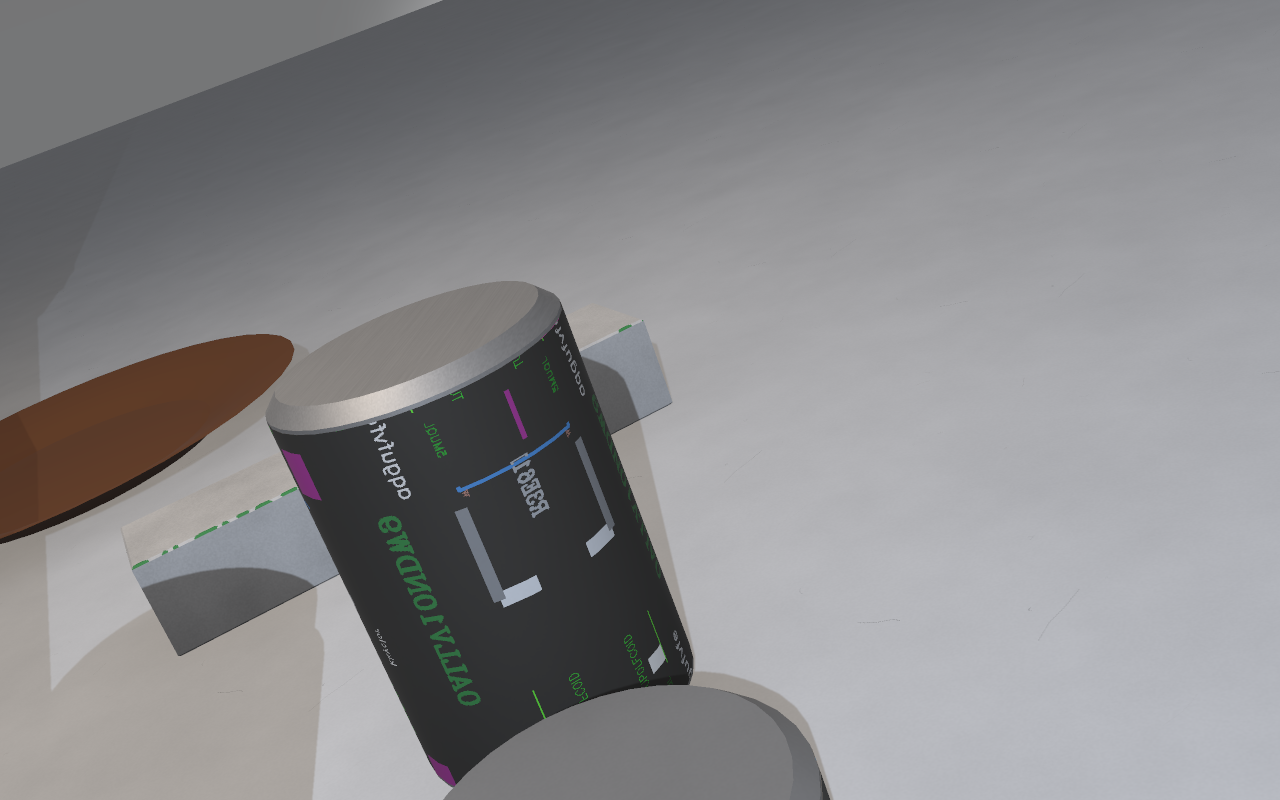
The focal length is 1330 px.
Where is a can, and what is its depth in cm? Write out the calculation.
Location: (479, 516)
Opposite edges: (344, 583), (620, 462)
Apparent size = sqrt((620 - 344)^2 + (583 - 462)^2) = 301 px
True size ≈ 7.0 cm
Depth = focal length * true size / apparent size = 1330 * 7.0 / 301 = 30.9 cm
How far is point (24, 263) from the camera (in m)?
1.69
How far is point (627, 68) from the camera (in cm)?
148.0
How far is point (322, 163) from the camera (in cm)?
161.2
